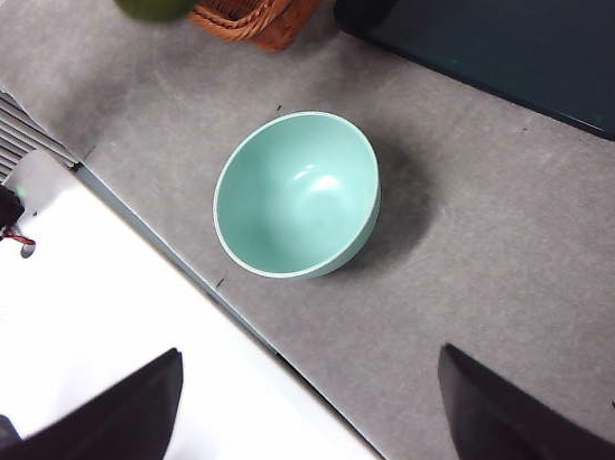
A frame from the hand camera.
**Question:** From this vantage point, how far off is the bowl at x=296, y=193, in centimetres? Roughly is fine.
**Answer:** Around 39 centimeters

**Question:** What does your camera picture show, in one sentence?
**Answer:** It shows an empty mint-green bowl on a grey surface, with part of a woven basket and a dark flat object near the top and dark gripper fingers at the bottom.

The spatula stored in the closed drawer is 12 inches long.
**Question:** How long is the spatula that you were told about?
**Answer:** 12 inches

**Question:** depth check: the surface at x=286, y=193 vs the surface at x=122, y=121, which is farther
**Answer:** The surface at x=122, y=121

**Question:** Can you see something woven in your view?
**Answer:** Yes, at the top edge.

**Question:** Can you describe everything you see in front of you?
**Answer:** A mint-green bowl sits on a mottled grey surface, with part of an orange-brown woven basket and a blurry green object at the top edge. A dark flat object fills the upper right corner, and a bright white surface lies at the lower left beyond a metallic edge. Two dark gripper fingers show at the bottom of the view.

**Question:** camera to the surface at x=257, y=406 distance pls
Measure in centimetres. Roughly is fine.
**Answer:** Around 35 centimeters

